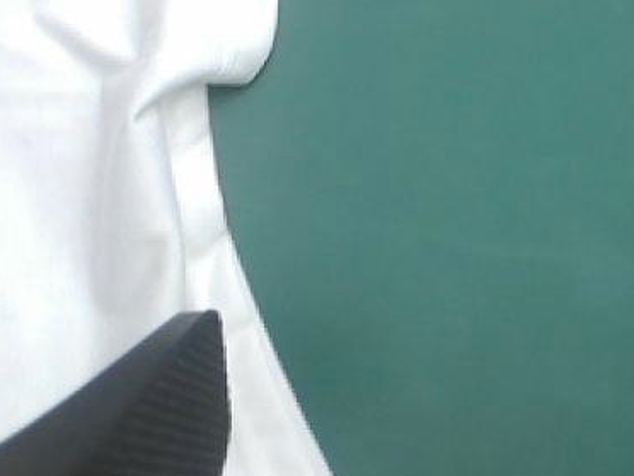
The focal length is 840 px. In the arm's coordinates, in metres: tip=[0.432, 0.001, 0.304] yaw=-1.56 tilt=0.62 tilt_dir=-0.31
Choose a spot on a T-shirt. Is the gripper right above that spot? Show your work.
T-shirt: at (72, 69)
Spot straight below the gripper: (317, 346)
Offset right in the image ≈ -0.102 m
Offset up in the image ≈ 0.106 m
Image right, in the arm's axes = (cos(yaw), sin(yaw)) = (cos(-1.56), sin(-1.56)) = (0.011, -1.000)
Image up, in the arm's axes = (-sin(yaw), cos(yaw)) = (1.000, 0.011)
Move = offset right × image right + offset up × image up = -0.102 × (0.011, -1.000) + 0.106 × (1.000, 0.011) = (0.105, 0.103) m
New position = tip + move = (0.432, 0.001) + (0.105, 0.103) = (0.537, 0.104) m
Distance to move = √(0.105² + 0.103²) = 0.147 m
Lined up (within 0.02 m)? 0.147 ≥ 0.02, so no
